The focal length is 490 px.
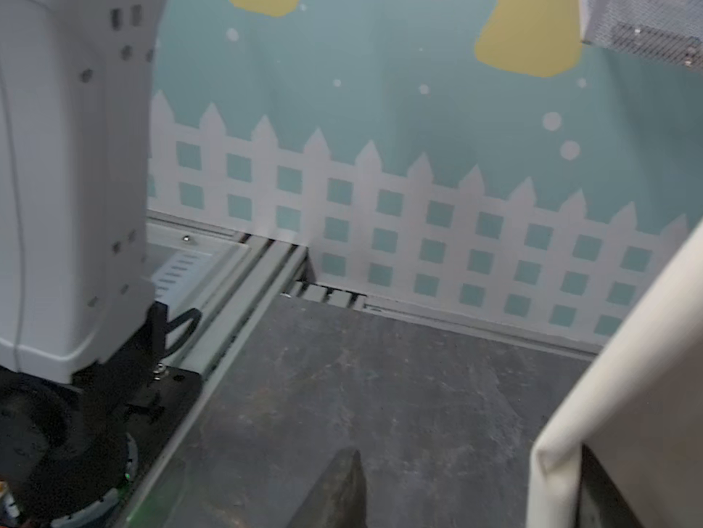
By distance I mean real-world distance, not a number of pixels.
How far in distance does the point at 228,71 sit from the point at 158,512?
15.14 inches

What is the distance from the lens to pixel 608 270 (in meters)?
0.537

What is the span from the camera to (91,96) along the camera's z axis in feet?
0.703

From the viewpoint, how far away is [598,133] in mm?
461

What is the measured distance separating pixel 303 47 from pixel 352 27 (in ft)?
0.186

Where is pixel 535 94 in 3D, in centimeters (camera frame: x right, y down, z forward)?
(18.7, -16.2, 46.1)

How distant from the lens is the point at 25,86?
20.4 cm

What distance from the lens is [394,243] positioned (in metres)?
0.602

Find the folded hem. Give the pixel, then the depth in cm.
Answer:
[551, 502], 8.0 cm

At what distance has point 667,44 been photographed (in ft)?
0.941

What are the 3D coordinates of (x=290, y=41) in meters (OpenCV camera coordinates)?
(-0.060, -0.216, 0.512)

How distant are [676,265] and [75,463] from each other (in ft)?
1.222

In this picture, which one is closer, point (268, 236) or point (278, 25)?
point (278, 25)

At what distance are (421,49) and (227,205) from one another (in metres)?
0.303

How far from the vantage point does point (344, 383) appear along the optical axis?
19.10 inches

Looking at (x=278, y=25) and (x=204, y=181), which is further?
(x=204, y=181)

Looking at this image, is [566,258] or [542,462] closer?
[542,462]

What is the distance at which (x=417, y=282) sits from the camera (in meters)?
0.623
